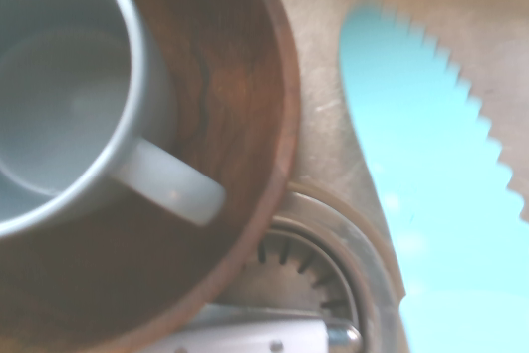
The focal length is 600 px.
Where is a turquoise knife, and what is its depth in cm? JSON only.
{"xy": [448, 204], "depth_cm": 25.3}
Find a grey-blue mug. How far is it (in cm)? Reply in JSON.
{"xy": [59, 93], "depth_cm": 23.5}
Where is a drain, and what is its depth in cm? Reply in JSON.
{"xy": [309, 272], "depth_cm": 25.0}
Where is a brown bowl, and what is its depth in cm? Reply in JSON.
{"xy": [234, 65], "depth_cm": 23.5}
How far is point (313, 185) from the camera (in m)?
0.253
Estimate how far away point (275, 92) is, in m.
0.219
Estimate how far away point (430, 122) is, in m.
0.258
